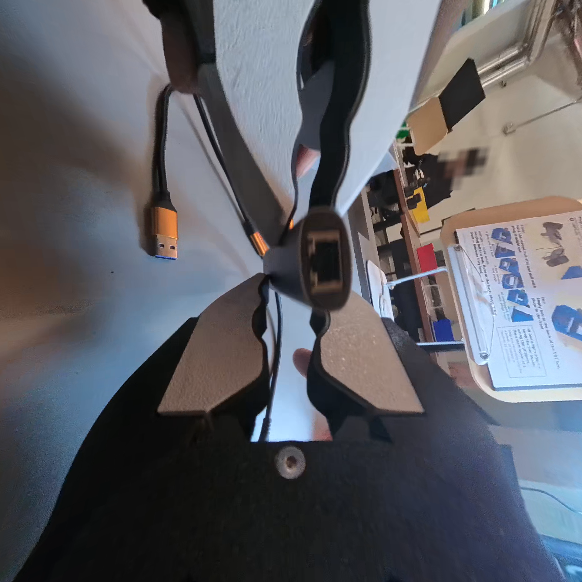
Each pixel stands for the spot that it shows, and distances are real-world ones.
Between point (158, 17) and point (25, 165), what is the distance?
0.085 m

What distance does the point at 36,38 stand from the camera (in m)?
0.114

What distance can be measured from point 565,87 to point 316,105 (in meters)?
5.824

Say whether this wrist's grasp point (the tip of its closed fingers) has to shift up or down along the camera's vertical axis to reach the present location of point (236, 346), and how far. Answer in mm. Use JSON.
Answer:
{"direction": "down", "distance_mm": 27}

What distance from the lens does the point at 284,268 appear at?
0.286 feet

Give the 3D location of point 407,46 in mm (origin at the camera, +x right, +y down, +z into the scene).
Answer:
(35, -73, 73)

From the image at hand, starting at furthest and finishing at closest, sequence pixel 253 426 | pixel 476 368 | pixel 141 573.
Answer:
pixel 476 368 > pixel 253 426 > pixel 141 573

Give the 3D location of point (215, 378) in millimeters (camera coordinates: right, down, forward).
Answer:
(-22, 25, 71)

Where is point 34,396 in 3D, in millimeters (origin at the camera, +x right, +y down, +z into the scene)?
(-96, 39, 91)

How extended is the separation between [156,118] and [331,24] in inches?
5.29

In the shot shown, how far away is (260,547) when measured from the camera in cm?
3.9

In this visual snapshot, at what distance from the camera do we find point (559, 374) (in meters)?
0.387

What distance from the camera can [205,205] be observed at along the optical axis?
18.1cm

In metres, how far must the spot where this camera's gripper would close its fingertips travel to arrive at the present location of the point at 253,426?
0.111

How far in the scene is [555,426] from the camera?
10.463 ft

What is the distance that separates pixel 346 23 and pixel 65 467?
18.0 cm

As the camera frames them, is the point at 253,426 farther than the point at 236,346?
Yes

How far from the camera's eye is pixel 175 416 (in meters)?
0.062

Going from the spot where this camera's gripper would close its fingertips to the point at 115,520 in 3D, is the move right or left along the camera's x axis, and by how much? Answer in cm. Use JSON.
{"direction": "left", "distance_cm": 3.0}

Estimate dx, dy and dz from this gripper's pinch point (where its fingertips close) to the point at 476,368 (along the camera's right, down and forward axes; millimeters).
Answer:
(316, 140, 271)

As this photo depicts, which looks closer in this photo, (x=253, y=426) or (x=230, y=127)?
(x=230, y=127)

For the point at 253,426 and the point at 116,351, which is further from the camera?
the point at 253,426

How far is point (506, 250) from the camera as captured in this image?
1.429 feet

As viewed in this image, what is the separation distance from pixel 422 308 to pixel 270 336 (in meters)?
1.529

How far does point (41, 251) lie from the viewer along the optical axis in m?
0.101

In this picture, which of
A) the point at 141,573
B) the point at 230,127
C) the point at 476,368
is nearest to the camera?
the point at 141,573

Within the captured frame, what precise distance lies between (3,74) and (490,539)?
0.211m
